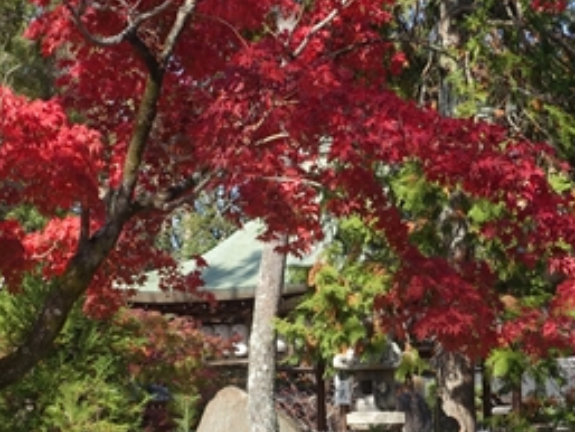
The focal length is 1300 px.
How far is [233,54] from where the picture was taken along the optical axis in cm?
803

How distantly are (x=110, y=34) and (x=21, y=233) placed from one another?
4.39ft

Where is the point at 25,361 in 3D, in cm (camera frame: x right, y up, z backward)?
(-136, -75, -668)

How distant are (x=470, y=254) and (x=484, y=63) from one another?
2245 millimetres

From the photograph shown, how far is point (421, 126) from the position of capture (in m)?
7.51

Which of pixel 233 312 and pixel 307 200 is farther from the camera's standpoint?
pixel 233 312

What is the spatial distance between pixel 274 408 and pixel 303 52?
5.25m

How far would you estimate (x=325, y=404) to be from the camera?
79.4 ft

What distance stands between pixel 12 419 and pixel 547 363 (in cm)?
659

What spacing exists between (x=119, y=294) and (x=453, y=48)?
7.56m

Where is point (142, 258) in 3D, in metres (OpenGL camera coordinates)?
(-0.94, -0.28, -8.41)

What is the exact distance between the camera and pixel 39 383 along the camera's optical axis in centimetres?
1269

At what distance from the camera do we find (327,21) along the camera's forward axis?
873 cm

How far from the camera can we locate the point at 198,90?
25.3 feet

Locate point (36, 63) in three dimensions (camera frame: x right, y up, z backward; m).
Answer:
(-5.11, 3.10, -26.51)

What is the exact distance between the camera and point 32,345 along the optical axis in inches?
263

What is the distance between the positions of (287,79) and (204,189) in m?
0.78

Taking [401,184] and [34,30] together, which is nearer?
[34,30]

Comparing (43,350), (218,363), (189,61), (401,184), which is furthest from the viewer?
(218,363)

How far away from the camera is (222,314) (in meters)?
25.5

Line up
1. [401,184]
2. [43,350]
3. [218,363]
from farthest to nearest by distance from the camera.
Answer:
[218,363]
[401,184]
[43,350]

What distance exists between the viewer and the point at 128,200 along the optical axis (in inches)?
269

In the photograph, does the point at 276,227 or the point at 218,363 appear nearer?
the point at 276,227
